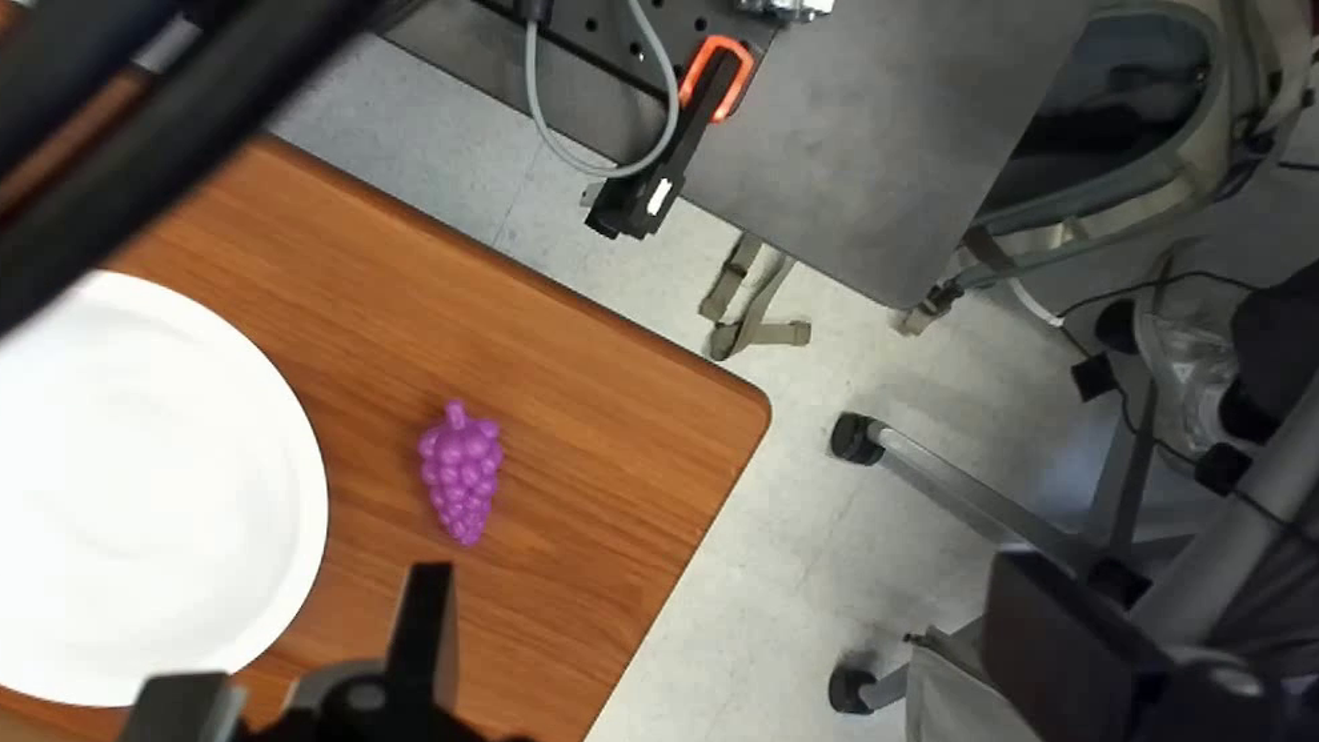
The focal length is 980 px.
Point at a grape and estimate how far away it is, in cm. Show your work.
Position in the image: (461, 472)
Edges: (445, 529), (468, 412)
Size in the image = sqrt((468 - 445)^2 + (529 - 412)^2) = 119 px
Actual size: about 6.5 cm
Distance from the camera = focal length * actual size / size in the image = 980 * 6.5 / 119 = 53.5 cm
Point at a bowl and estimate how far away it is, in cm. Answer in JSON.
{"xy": [128, 493], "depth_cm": 50.9}
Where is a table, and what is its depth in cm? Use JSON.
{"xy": [622, 465], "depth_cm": 54.2}
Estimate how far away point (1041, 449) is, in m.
1.464
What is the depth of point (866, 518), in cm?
148.7
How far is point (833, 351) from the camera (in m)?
1.405
